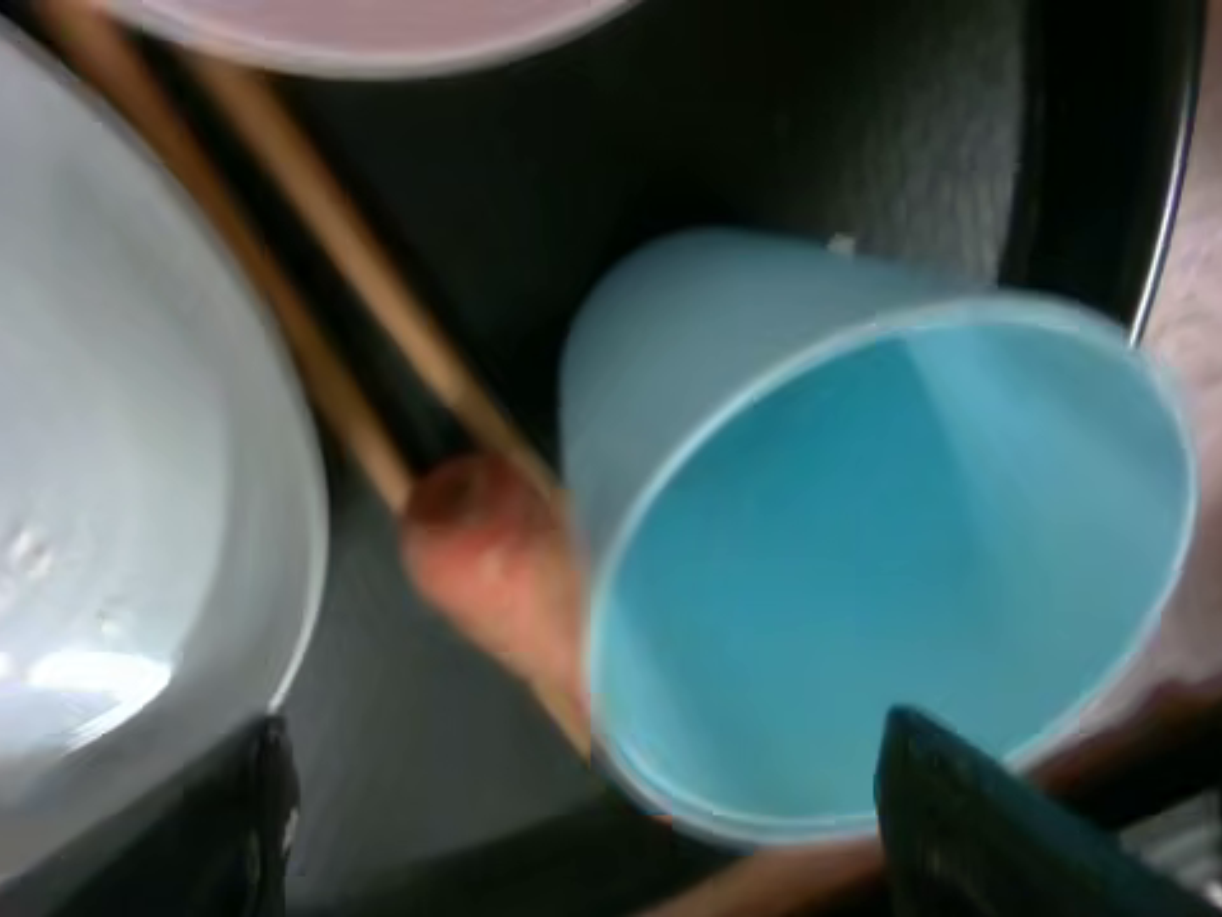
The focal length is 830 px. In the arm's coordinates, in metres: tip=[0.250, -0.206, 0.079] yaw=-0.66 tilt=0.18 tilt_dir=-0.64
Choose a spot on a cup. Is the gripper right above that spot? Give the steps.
Cup: at (882, 469)
Spot straight below the gripper: (527, 502)
Offset right in the picture ≈ 0.062 m
Offset up in the picture ≈ 0.006 m
Picture right, in the arm's axes = (cos(yaw), sin(yaw)) = (cos(-0.66), sin(-0.66)) = (0.790, -0.613)
Picture up, in the arm's axes = (-sin(yaw), cos(yaw)) = (0.613, 0.790)
Move = offset right × picture right + offset up × picture up = 0.062 × (0.790, -0.613) + 0.006 × (0.613, 0.790) = (0.053, -0.033) m
Target = tip + move = (0.250, -0.206) + (0.053, -0.033) = (0.303, -0.239) m
Distance to move = √(0.053² + (-0.033)²) = 0.062 m
Lined up (within 0.02 m)? 0.062 ≥ 0.02, so no
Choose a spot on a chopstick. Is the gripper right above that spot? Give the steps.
Chopstick: at (95, 47)
Spot straight below the gripper: (527, 502)
Offset right in the picture ≈ -0.063 m
Offset up in the picture ≈ 0.073 m
Picture right, in the arm's axes = (cos(yaw), sin(yaw)) = (cos(-0.66), sin(-0.66)) = (0.790, -0.613)
Picture up, in the arm's axes = (-sin(yaw), cos(yaw)) = (0.613, 0.790)
Move = offset right × picture right + offset up × picture up = -0.063 × (0.790, -0.613) + 0.073 × (0.613, 0.790) = (-0.005, 0.096) m
Target = tip + move = (0.250, -0.206) + (-0.005, 0.096) = (0.245, -0.110) m
Distance to move = √((-0.005)² + 0.096²) = 0.096 m
Lined up (within 0.02 m)? 0.096 ≥ 0.02, so no
